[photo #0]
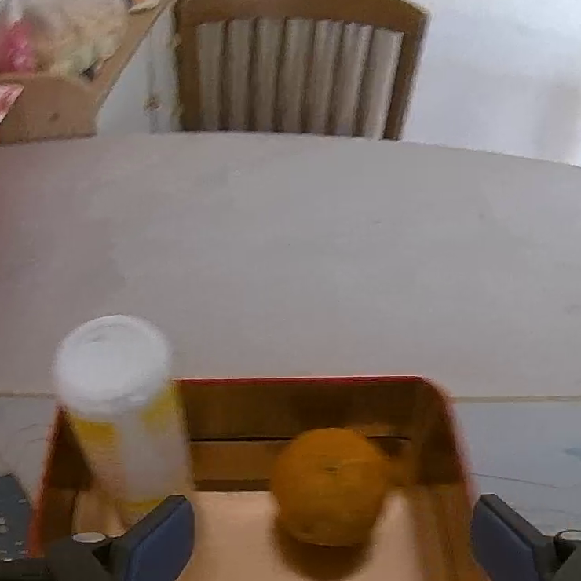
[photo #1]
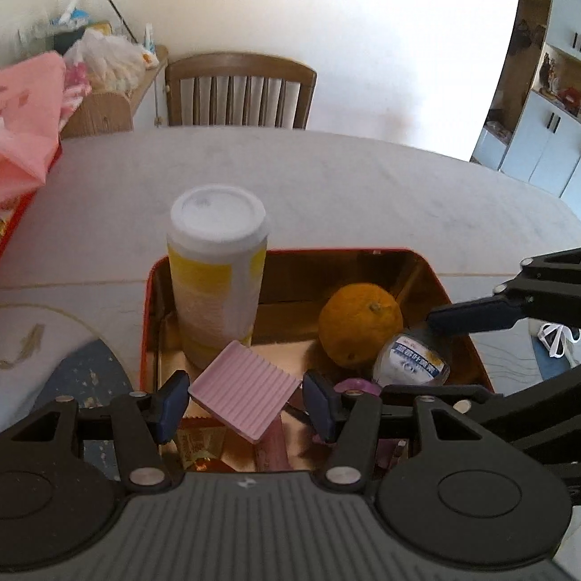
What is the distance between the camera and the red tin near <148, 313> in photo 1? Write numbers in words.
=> one hundred sixty-four millimetres
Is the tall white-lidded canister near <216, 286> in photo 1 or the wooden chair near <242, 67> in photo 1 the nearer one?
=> the tall white-lidded canister
